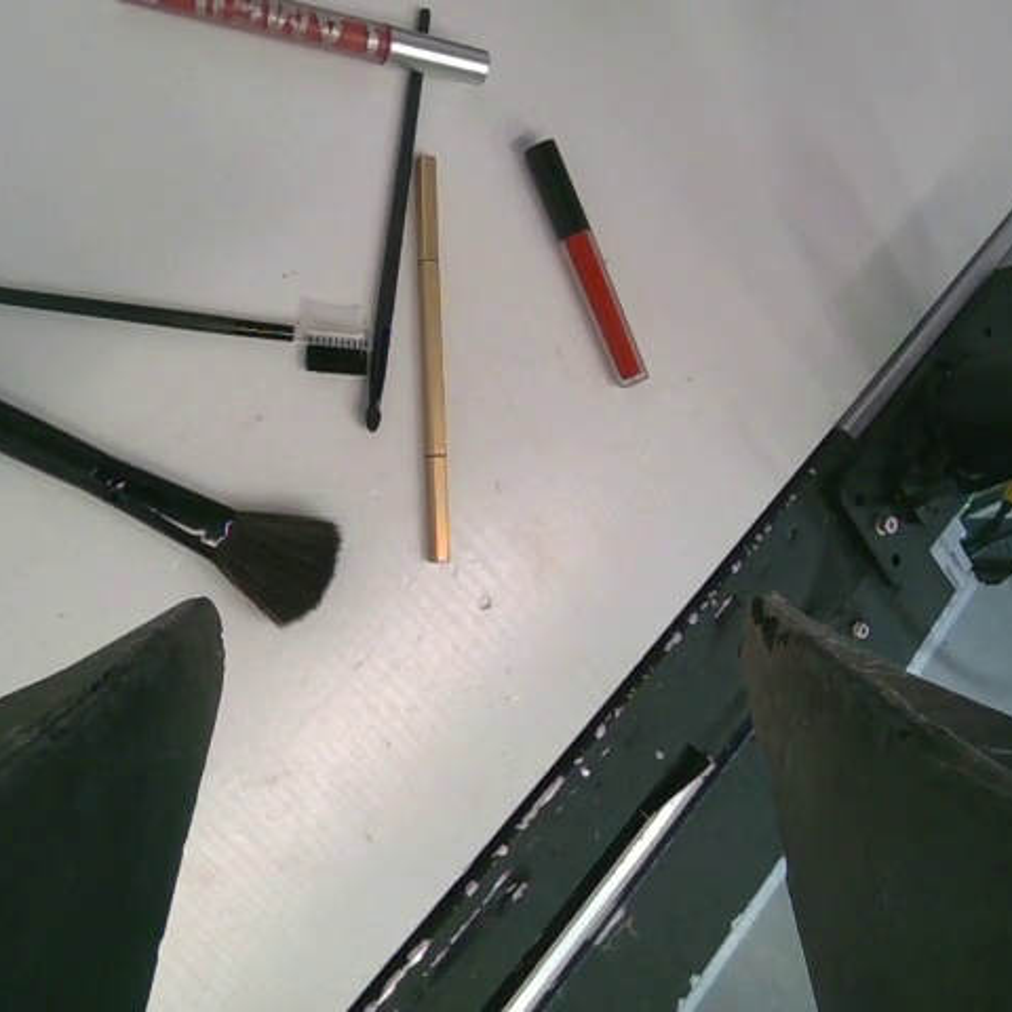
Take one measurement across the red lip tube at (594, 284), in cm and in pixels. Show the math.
Actual span ≈ 10.4 cm
Endpoints: (537, 143), (635, 384)
Span in pixels = √((635 − 537)² + (384 − 143)²) = 260 px
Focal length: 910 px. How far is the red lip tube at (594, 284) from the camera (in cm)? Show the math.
Distance from the camera = focal length × actual span ÷ span in pixels = 910 × 10.4 ÷ 260 = 36.4 cm
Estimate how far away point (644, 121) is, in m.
0.397
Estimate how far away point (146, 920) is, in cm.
11.5
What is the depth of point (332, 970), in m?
0.323
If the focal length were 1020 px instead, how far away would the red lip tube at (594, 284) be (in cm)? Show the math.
Distance from the camera = focal length × actual span ÷ span in pixels = 1020 × 10.4 ÷ 260 = 40.8 cm
